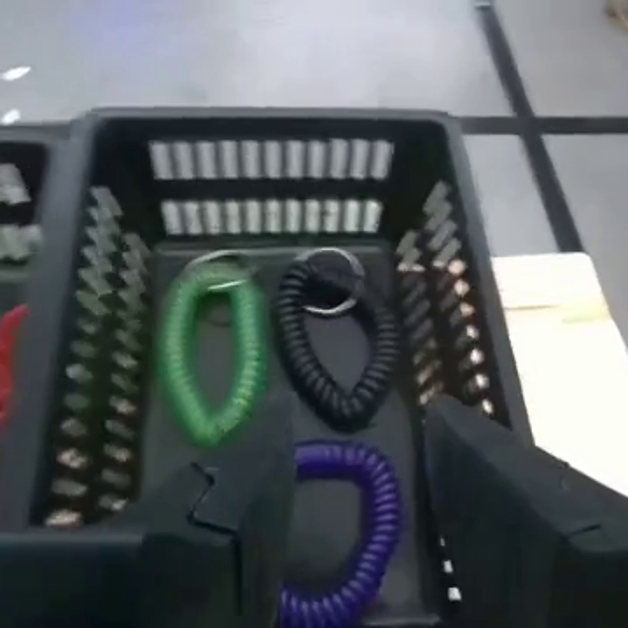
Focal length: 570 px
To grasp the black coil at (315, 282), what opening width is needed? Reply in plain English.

About 4.0 centimetres, judging by the image.

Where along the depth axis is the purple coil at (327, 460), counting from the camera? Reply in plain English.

Close to 16.4 centimetres.

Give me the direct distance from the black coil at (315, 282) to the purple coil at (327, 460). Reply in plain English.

The distance is about 6.0 centimetres.

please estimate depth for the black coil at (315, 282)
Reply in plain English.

It's about 19.2 centimetres away.

